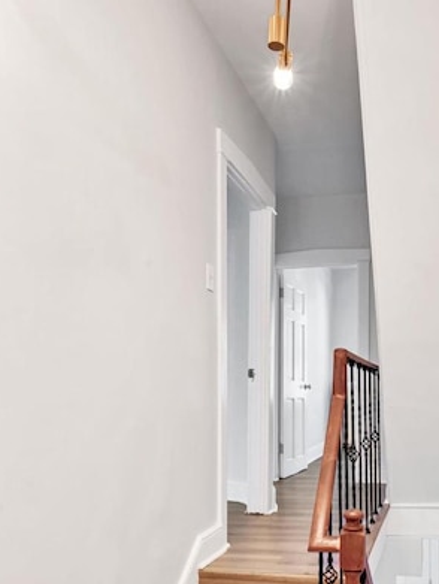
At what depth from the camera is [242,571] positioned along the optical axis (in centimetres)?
310

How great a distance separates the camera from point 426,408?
3692 mm

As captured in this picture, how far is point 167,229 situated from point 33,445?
51.2 inches

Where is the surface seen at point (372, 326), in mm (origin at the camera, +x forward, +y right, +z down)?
(6572, 1434, 333)

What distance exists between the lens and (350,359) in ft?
10.5

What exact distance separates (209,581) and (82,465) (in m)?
1.28

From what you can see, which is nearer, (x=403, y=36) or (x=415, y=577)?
(x=403, y=36)

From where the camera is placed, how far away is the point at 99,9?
2.47 meters

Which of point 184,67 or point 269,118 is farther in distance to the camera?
point 269,118

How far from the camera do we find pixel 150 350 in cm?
273

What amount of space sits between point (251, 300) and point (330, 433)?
197cm

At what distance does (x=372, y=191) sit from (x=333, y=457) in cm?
129

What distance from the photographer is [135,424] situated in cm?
255

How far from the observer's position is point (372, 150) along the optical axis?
3147 mm

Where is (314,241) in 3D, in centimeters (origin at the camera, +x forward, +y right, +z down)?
(600, 80, -40)

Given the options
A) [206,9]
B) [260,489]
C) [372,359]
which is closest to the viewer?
[206,9]

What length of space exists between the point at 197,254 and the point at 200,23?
1.08 meters

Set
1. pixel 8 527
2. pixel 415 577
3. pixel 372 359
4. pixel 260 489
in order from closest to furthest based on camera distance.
pixel 8 527
pixel 260 489
pixel 372 359
pixel 415 577

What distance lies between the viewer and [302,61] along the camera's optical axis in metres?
3.93

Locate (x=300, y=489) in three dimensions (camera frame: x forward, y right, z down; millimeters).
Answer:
(5581, 661, 1606)

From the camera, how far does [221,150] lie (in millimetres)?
3763

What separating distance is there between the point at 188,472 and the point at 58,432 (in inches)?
46.1

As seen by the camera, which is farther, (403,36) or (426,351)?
(426,351)
